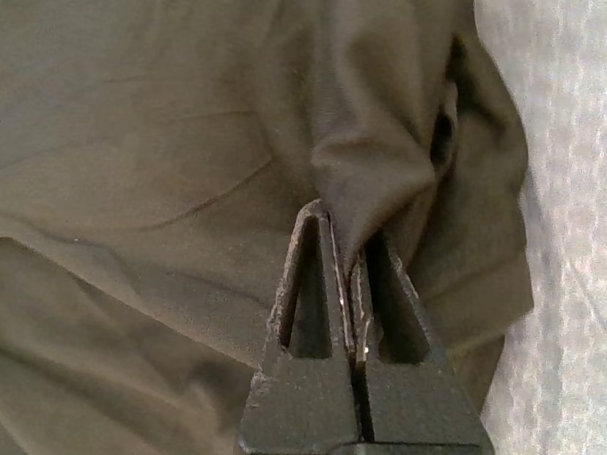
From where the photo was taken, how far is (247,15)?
145mm

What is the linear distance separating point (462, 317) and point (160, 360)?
10.4 cm

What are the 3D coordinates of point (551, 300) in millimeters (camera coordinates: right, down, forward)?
(73, 22, 140)

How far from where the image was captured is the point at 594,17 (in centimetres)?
12.8

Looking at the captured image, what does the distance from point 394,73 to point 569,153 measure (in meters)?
0.06

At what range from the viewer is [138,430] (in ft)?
0.56

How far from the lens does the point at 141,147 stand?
15.4 cm

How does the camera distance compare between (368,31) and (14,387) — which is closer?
(368,31)

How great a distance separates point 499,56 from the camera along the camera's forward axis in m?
0.14

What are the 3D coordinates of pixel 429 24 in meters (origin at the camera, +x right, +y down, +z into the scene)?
(0.033, -0.054, 0.126)

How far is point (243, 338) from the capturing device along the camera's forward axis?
0.477 ft

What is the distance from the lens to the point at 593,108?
0.13m

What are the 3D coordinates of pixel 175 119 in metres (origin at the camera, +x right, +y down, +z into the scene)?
(-0.042, -0.035, 0.152)

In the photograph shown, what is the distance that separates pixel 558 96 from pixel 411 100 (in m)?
0.04

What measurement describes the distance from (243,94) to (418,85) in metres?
0.05

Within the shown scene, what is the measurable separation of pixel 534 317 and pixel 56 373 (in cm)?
17.2

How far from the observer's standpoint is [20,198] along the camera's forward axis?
166 millimetres

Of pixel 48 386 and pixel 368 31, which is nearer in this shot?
pixel 368 31

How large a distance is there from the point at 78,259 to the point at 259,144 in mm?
75

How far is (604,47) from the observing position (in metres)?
0.13
